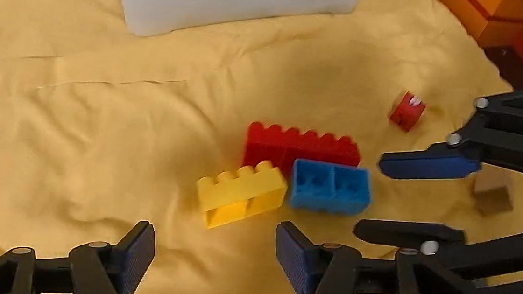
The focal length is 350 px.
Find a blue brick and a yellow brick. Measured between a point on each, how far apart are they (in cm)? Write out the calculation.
Blue brick: pixel (329, 186), depth: about 19.8 cm
Yellow brick: pixel (241, 193), depth: about 19.3 cm
Gap in the image plane: about 5.3 cm
Depth gap = 19.8 - 19.3 = 0.5 cm
Straight-line distance = sqrt(gap in the image plane^2 + depth gap^2) = sqrt(5.3^2 + 0.5^2) = 5.3 cm
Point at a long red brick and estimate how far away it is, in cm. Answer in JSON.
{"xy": [301, 144], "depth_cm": 21.0}
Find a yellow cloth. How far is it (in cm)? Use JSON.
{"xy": [28, 118], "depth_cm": 22.8}
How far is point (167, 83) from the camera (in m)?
0.25
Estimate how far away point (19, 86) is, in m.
0.24
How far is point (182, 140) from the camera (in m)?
0.23
